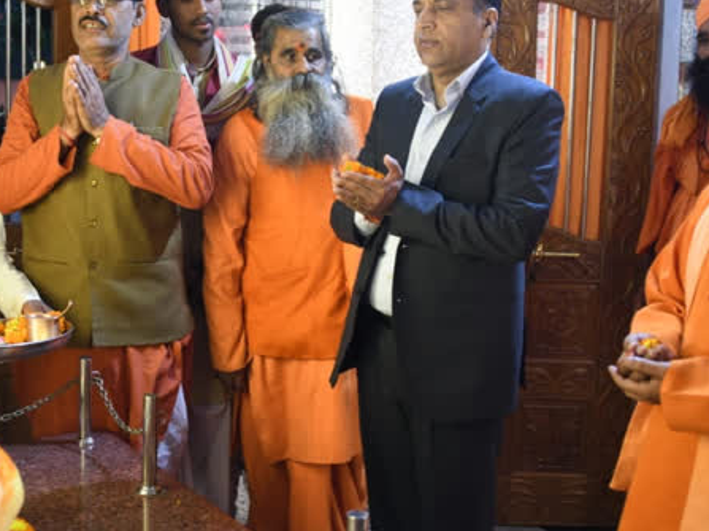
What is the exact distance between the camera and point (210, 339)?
3857mm

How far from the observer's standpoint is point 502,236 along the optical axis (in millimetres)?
2816

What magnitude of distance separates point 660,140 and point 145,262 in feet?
7.92

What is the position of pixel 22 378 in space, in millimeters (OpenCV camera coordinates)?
(-1194, 408, 3575)

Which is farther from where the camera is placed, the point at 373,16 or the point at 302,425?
the point at 373,16

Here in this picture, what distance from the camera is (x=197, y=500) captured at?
2.82 metres

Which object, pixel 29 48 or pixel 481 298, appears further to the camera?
pixel 29 48

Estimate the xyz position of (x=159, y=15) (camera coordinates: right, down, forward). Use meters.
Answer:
(-0.95, -1.22, 4.83)

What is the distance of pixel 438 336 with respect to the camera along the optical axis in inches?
115

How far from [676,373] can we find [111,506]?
1.50 meters

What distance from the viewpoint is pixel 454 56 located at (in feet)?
9.87

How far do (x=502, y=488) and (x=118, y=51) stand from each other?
2.62 metres

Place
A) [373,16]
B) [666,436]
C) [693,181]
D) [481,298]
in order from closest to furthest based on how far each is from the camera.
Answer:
[666,436], [481,298], [693,181], [373,16]

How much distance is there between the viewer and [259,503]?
3.82 m

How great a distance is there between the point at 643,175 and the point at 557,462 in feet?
4.43

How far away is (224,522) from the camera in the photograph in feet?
8.80

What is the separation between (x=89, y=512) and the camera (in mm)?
2706

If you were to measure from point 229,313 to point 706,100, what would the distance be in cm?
228

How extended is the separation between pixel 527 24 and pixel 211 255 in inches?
69.5

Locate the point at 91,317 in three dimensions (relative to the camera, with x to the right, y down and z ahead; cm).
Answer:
(-89, 18, 337)

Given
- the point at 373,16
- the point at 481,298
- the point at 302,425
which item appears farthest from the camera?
the point at 373,16

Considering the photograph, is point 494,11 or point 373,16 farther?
point 373,16

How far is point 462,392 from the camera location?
2911 mm
